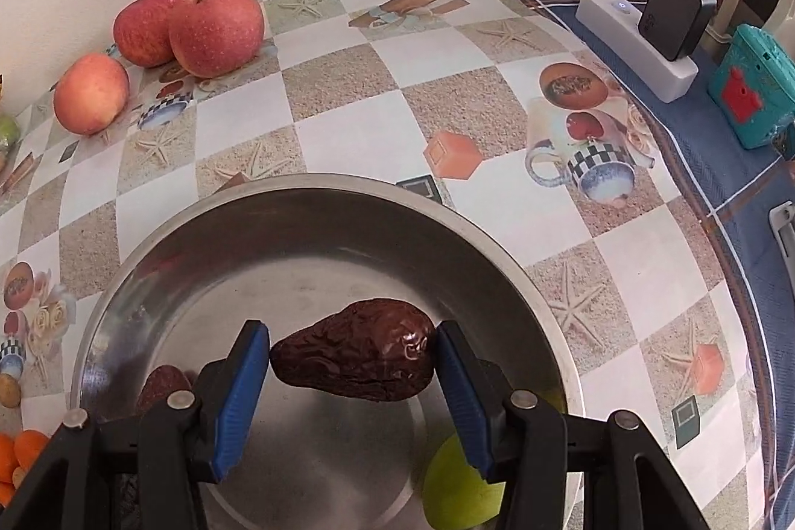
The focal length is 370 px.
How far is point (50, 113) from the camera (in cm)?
31.3
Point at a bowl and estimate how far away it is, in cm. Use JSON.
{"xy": [326, 206], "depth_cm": 16.9}
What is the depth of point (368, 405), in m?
0.153
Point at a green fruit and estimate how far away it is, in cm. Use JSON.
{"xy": [455, 498], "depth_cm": 10.5}
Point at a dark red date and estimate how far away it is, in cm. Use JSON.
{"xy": [356, 351], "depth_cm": 10.4}
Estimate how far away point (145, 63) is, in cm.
27.5
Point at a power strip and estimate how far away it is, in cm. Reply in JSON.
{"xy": [636, 61], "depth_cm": 20.1}
